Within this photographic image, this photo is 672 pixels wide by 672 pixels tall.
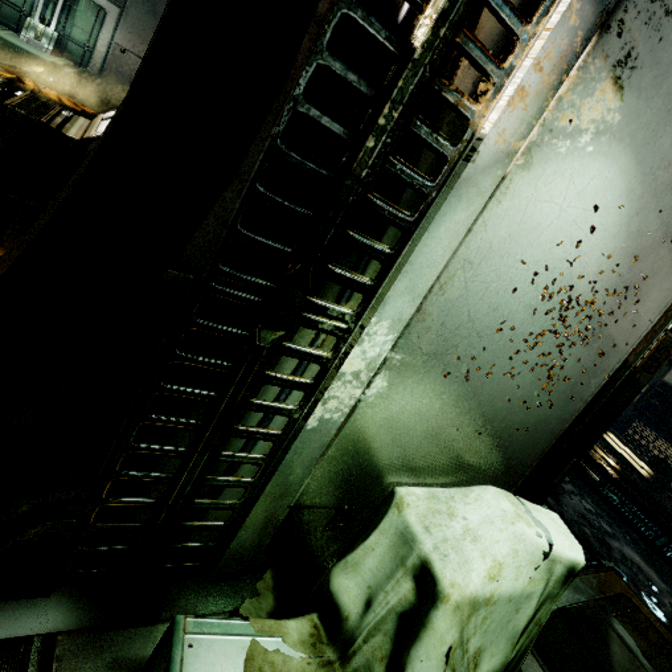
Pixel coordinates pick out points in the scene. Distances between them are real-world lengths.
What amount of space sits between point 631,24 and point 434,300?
1.08 m

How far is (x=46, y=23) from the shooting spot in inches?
520

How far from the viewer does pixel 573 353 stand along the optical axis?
2.15 m

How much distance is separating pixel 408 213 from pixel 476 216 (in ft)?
0.92

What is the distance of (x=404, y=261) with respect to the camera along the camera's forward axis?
1405mm

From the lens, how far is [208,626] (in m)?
1.50

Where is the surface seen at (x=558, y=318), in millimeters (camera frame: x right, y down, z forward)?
(946, -80, 1754)

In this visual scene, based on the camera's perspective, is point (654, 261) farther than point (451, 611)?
Yes

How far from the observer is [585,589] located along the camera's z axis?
4636mm

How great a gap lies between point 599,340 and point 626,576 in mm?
7424

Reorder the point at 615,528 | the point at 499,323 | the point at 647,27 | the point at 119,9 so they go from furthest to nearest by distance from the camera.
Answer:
the point at 119,9
the point at 615,528
the point at 499,323
the point at 647,27

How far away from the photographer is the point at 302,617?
5.60 ft

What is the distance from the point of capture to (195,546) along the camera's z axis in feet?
6.05

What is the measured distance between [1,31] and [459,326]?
1762cm

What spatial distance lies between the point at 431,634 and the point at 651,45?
2.07m

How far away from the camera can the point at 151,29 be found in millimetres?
14441

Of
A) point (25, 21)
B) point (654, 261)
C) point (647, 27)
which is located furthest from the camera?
point (25, 21)

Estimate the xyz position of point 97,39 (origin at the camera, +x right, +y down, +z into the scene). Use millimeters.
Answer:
(-8184, -10230, 14129)

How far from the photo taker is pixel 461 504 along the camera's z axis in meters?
1.72

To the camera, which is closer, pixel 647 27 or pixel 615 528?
pixel 647 27

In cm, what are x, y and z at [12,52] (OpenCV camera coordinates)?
(-807, -712, 1040)

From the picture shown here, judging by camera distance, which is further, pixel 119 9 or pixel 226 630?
pixel 119 9

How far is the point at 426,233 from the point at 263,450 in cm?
102
